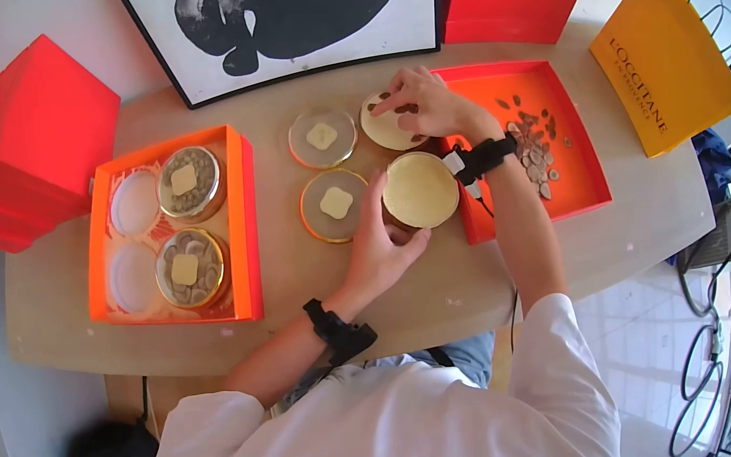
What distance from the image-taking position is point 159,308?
40.9 cm

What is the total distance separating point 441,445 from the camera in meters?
0.22

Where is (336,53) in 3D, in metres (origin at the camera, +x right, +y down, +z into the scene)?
(-0.040, -0.308, 0.517)

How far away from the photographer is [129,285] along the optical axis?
0.43 m

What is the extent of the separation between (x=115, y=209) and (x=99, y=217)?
0.120 feet

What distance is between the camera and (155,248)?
0.43 metres

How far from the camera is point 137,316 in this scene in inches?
15.98

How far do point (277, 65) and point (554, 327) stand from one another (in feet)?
1.86

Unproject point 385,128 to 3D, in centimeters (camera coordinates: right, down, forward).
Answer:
(3.3, -15.3, 48.6)

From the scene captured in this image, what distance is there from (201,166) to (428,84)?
1.126 feet

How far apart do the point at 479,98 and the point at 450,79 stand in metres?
0.07

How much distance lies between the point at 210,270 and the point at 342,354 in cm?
21.3

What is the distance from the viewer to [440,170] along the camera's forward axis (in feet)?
1.51

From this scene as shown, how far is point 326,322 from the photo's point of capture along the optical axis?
1.298 ft

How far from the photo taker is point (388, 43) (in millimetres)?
514

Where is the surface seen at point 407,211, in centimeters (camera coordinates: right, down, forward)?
(5.8, -2.3, 45.0)

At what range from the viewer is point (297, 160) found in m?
0.51

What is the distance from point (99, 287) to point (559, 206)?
786mm
